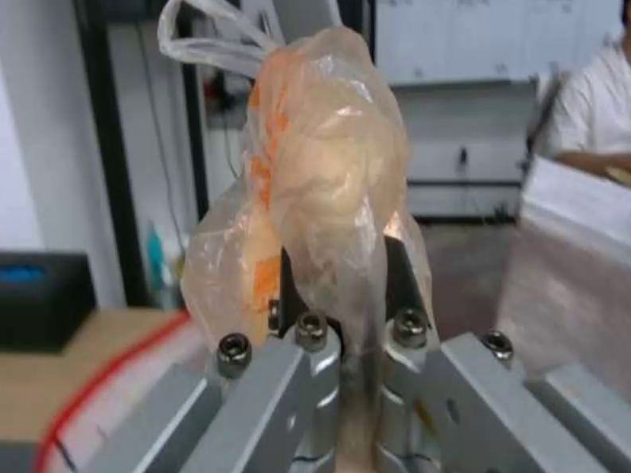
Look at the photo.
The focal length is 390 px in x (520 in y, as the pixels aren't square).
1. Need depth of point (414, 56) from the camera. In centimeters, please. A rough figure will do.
The depth is 251 centimeters.
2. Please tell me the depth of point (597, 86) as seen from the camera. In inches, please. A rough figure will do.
About 64 inches.
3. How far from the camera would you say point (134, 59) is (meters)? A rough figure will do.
The camera is 1.04 meters from point (134, 59).
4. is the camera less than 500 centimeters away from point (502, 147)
Yes.
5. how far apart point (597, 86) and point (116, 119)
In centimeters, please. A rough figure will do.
181 centimeters
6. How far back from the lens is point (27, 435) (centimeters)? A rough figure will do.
I'd say 55 centimeters.
